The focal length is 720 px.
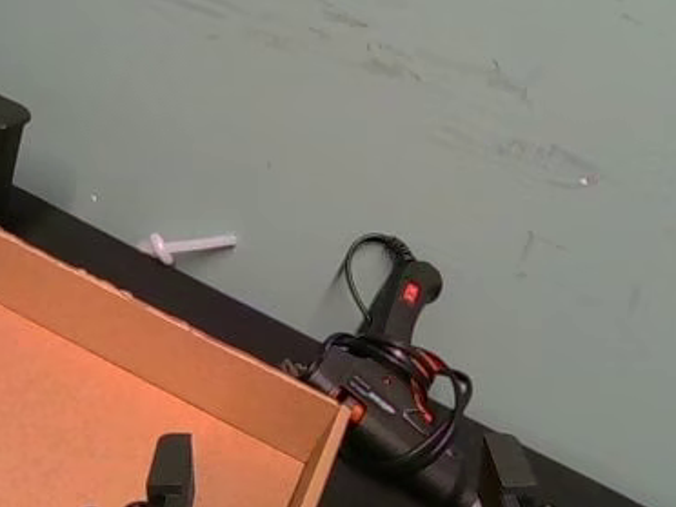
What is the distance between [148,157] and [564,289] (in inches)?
10.16

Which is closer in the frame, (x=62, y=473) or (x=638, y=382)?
(x=62, y=473)

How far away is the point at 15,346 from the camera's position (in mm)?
337

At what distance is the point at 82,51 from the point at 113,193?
9.0cm

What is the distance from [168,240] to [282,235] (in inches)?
3.12

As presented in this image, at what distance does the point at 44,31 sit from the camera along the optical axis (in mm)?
429

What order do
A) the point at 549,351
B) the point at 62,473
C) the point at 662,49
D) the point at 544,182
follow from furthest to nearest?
the point at 549,351, the point at 544,182, the point at 662,49, the point at 62,473

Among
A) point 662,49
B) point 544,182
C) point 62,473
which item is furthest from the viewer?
point 544,182

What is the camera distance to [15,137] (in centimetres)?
34.2

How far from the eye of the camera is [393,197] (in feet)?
1.327

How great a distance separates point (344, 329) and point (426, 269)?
76mm

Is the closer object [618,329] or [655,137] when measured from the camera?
[655,137]

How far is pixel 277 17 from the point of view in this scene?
0.385 meters

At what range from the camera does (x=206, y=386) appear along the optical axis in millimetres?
343

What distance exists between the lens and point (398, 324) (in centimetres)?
37.3

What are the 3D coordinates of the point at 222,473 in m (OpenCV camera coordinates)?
(-0.052, 0.098, 0.320)

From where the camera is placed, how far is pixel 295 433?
34.0cm

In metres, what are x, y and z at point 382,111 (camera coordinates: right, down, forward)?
(0.024, -0.077, 0.388)

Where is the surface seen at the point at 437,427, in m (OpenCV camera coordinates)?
(0.047, 0.084, 0.348)

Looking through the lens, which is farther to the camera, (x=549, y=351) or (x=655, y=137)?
(x=549, y=351)

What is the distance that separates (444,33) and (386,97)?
1.76 inches

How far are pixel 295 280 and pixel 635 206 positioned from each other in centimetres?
19.7

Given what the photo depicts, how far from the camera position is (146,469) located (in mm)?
304
